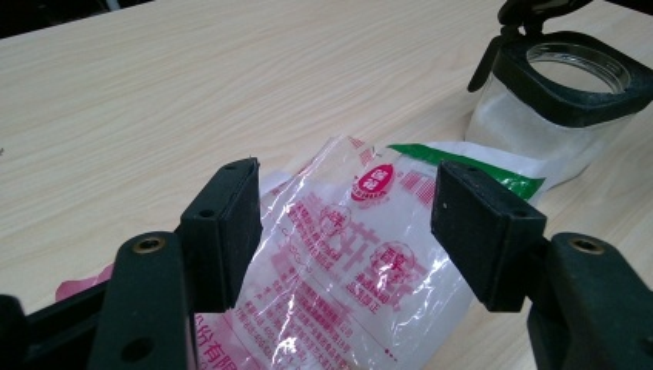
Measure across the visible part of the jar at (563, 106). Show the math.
True size ≈ 10.4 cm
Edge pixels: (494, 37), (604, 147)
Size in the image = √((604 − 494)² + (147 − 37)²) = 156 px
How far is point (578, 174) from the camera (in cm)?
24.2
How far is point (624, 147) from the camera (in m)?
0.274
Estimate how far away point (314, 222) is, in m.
0.177
